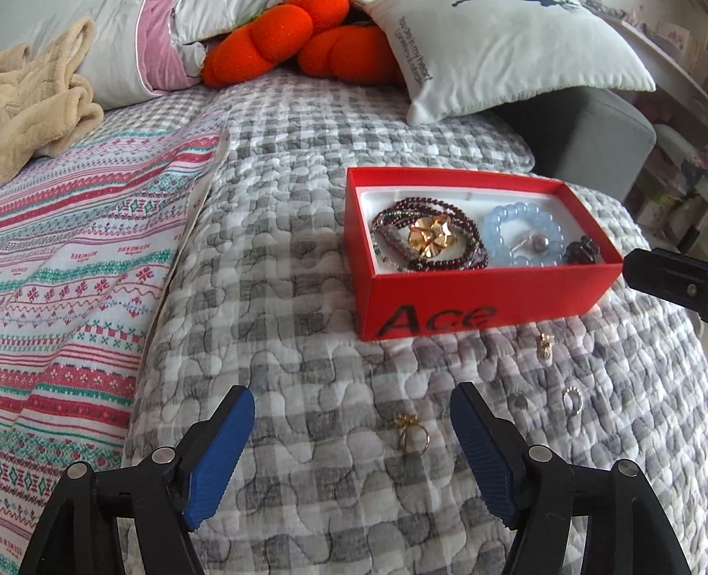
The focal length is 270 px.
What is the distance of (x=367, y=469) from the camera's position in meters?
0.14

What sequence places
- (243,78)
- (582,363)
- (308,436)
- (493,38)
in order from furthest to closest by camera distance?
(243,78) > (493,38) > (582,363) > (308,436)

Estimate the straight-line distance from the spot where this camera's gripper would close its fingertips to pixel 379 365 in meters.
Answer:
0.05

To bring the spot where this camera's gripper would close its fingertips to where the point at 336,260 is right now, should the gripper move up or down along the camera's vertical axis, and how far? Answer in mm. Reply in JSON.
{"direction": "up", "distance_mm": 61}

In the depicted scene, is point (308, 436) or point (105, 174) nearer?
point (308, 436)

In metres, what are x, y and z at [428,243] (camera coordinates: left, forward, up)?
(-0.042, 0.181, 0.031)

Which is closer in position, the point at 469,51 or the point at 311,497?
the point at 311,497

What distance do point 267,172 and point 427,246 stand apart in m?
0.19

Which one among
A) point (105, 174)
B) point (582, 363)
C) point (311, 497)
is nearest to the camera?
point (311, 497)

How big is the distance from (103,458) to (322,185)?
28.8 centimetres

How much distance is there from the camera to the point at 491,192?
215 millimetres

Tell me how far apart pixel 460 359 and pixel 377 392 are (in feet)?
0.18

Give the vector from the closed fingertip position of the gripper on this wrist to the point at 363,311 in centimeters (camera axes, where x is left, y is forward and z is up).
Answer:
(-0.4, 4.4, 2.8)

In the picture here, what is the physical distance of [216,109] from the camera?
43.7cm

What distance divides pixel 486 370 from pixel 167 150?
45.4cm

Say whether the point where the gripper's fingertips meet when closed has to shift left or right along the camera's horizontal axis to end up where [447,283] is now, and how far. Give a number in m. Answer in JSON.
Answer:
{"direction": "right", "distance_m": 0.044}

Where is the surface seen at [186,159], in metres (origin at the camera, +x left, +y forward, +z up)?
(0.208, 0.337, 0.170)

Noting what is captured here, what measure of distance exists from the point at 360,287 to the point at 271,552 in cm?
14.3

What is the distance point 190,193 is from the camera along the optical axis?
0.30m

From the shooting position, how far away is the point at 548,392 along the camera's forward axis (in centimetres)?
17.0

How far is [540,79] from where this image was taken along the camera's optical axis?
309 mm

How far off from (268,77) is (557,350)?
704 millimetres

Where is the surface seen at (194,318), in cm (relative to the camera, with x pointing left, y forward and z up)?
(10.3, 19.1, -1.3)

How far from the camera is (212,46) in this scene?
0.55 metres

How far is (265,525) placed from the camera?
0.12m

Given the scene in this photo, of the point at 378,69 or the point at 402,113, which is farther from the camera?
the point at 378,69

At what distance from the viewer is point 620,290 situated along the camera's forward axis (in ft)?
0.75
